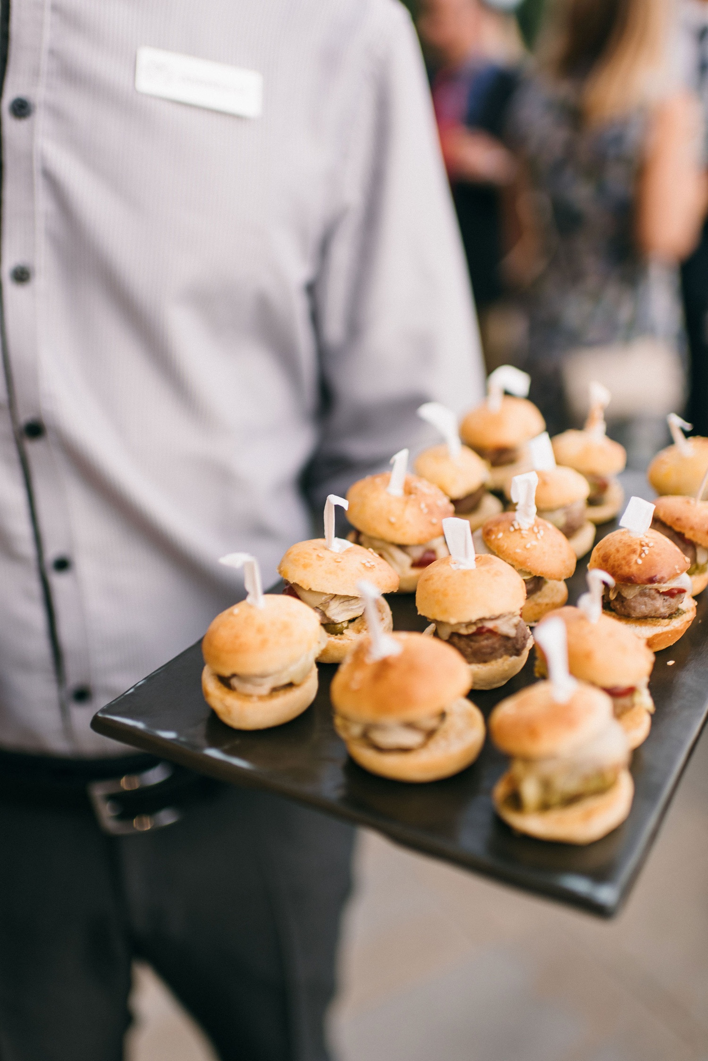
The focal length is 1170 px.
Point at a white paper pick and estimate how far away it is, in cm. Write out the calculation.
Location: (555, 658)
Edge pixels: (547, 619), (565, 702)
Size in pixels = √((565 - 547)² + (702 - 619)²) = 85 px
Physical size ≈ 2.9 cm
Distance from the camera = focal length · physical size / size in pixels = 1170 · 2.9 / 85 = 39.9 cm
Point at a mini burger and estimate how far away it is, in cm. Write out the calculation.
Location: (562, 759)
Edge pixels: (538, 628), (577, 843)
Size in pixels = √((577 - 538)² + (843 - 628)²) = 219 px
Physical size ≈ 7.5 cm
Distance from the camera = focal length · physical size / size in pixels = 1170 · 7.5 / 219 = 40.1 cm
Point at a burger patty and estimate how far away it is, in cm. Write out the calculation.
Location: (490, 643)
Edge pixels: (450, 644), (528, 639)
Size in pixels = √((528 - 450)² + (644 - 639)²) = 78 px
Physical size ≈ 3.2 cm
Distance from the camera = focal length · physical size / size in pixels = 1170 · 3.2 / 78 = 48.0 cm
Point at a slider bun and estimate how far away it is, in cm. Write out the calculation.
Location: (433, 753)
Edge pixels: (359, 765), (484, 732)
Size in pixels = √((484 - 359)² + (765 - 732)²) = 129 px
Physical size ≈ 4.7 cm
Distance from the camera = focal length · physical size / size in pixels = 1170 · 4.7 / 129 = 42.6 cm
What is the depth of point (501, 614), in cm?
48.2
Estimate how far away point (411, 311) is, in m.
0.668
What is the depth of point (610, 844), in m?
0.396
